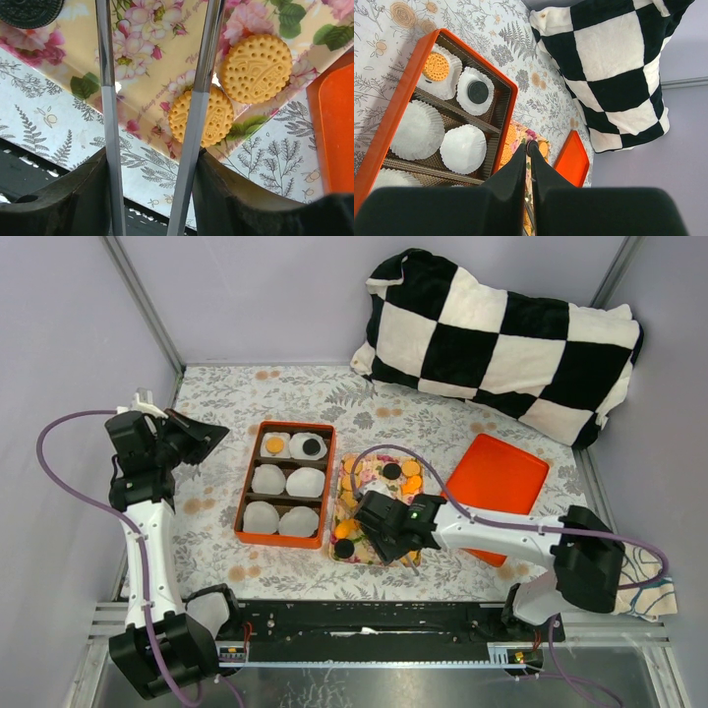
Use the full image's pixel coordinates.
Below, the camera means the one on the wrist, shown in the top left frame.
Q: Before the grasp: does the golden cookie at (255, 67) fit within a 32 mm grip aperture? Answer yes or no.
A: No
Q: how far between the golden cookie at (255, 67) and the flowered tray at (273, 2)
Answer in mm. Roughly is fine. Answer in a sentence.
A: From the golden cookie at (255, 67) to the flowered tray at (273, 2) it is 41 mm.
